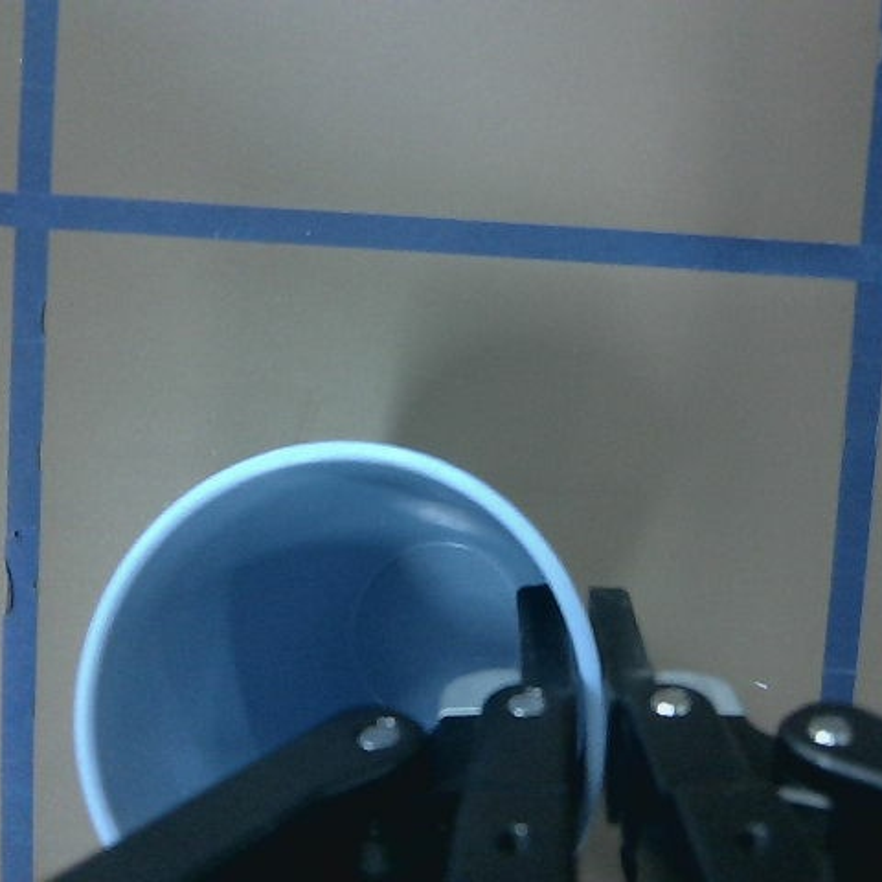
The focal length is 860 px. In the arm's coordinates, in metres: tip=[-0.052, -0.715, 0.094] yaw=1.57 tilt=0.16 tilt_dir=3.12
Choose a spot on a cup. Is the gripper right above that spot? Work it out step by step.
Cup: at (329, 577)
Spot straight below the gripper: (576, 646)
Error right in the image ~ -0.058 m
Error up in the image ~ 0.003 m
Image right, in the arm's axes = (cos(yaw), sin(yaw)) = (cos(1.57), sin(1.57)) = (0.001, 1.000)
Image up, in the arm's axes = (-sin(yaw), cos(yaw)) = (-1.000, 0.001)
Move = error right * image right + error up * image up = -0.058 * (0.001, 1.000) + 0.003 * (-1.000, 0.001) = (-0.003, -0.058) m
Goal = tip + move = (-0.052, -0.715) + (-0.003, -0.058) = (-0.055, -0.773) m
Distance to move = sqrt((-0.003)**2 + (-0.058)**2) = 0.058 m
Lined up (within 0.02 m)? 0.058 >= 0.02, so no
